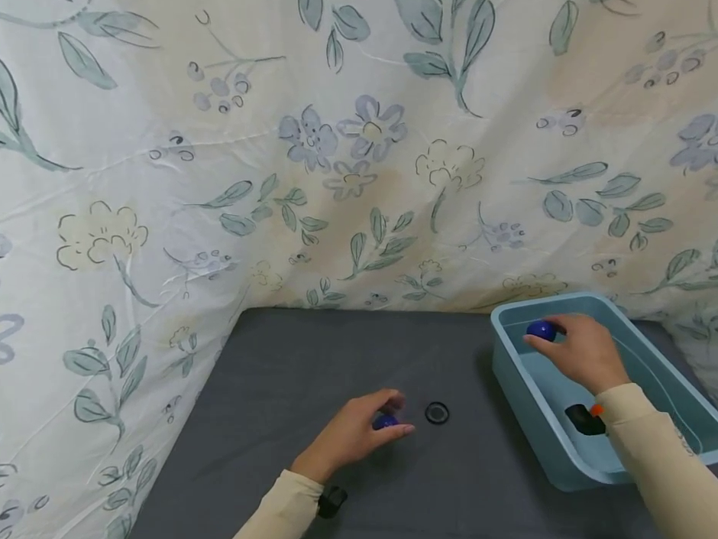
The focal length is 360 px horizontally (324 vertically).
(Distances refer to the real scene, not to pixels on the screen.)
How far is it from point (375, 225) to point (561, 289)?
422mm

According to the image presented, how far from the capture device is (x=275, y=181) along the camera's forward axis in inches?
24.73

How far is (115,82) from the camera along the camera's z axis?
45.4 centimetres

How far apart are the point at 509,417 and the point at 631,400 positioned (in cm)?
30.1

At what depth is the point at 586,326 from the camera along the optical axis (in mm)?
469

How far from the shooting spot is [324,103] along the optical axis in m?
0.513

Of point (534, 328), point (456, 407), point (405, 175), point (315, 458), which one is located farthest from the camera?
point (456, 407)

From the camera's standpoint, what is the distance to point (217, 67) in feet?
1.504

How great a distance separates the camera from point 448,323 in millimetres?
867

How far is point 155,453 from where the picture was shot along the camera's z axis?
65.2cm

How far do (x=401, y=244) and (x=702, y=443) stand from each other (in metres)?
0.550

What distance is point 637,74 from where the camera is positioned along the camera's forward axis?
43.5 cm

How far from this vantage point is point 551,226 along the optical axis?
613 mm

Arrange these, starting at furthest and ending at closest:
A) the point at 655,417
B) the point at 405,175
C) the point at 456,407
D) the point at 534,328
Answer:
the point at 456,407 → the point at 405,175 → the point at 534,328 → the point at 655,417

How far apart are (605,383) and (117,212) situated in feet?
2.171

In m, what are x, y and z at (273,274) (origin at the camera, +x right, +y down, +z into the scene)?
(-0.187, 0.011, 0.802)

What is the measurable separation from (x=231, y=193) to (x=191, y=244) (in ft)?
0.409

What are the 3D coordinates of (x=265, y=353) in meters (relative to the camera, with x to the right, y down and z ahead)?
(-0.212, 0.211, 0.829)

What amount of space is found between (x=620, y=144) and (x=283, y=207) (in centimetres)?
55.1

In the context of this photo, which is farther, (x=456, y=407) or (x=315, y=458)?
(x=456, y=407)

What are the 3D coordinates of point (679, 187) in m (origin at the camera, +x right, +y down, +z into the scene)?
(0.505, -0.143, 0.537)

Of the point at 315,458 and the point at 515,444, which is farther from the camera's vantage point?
the point at 515,444

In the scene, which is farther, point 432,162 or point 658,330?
point 658,330
